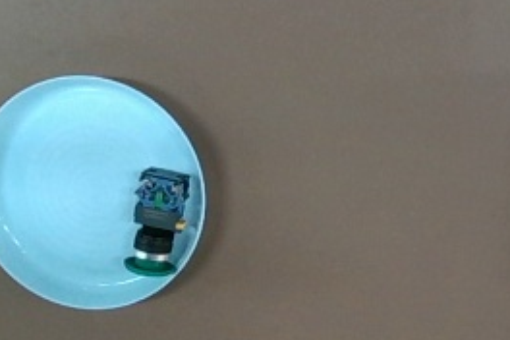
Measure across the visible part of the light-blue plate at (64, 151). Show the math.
Real span ≈ 18.3 cm
Edges: (86, 76), (86, 308)
Apparent span = 308 - 76 = 232 px
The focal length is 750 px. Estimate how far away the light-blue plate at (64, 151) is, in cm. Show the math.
Distance from the camera = focal length × real span / apparent span = 750 × 18.3 / 232 = 59.2 cm
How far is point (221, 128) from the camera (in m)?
0.578
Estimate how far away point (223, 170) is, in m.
0.584
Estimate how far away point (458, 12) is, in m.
0.553
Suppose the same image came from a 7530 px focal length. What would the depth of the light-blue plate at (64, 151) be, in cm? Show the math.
Distance from the camera = focal length × real span / apparent span = 7530 × 18.3 / 232 = 594.0 cm
